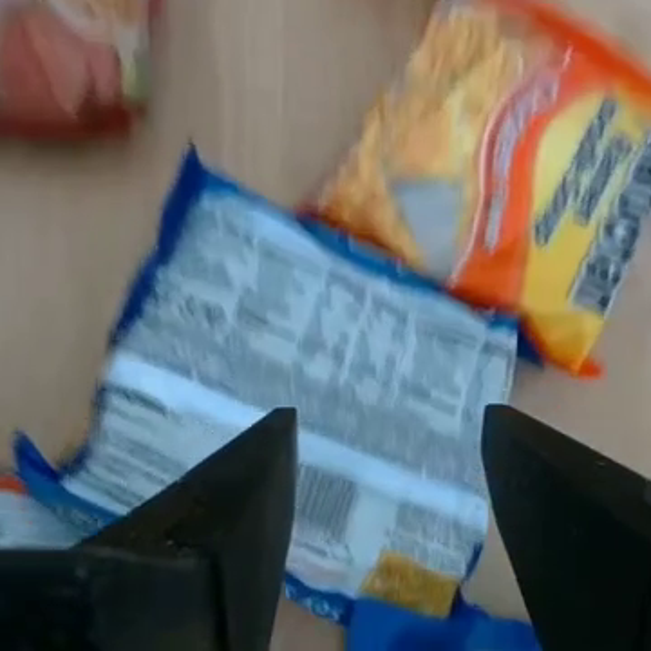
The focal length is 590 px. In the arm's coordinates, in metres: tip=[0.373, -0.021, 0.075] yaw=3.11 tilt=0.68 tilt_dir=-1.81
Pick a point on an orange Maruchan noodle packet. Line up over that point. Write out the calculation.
Orange Maruchan noodle packet: pixel (496, 181)
Going straight down, the gripper lands at: (343, 451)
Offset right in the picture ≈ 0.052 m
Offset up in the picture ≈ 0.090 m
Picture right, in the arm's axes = (cos(yaw), sin(yaw)) = (cos(3.11), sin(3.11)) = (-1.000, 0.032)
Picture up, in the arm's axes = (-sin(yaw), cos(yaw)) = (-0.032, -1.000)
Move = offset right × picture right + offset up × picture up = 0.052 × (-1.000, 0.032) + 0.090 × (-0.032, -1.000) = (-0.055, -0.088) m
New position = tip + move = (0.373, -0.021) + (-0.055, -0.088) = (0.318, -0.109) m
Distance to move = √((-0.055)² + (-0.088)²) = 0.104 m
Lined up before the move (within 0.02 m)? 0.104 ≥ 0.02, so no
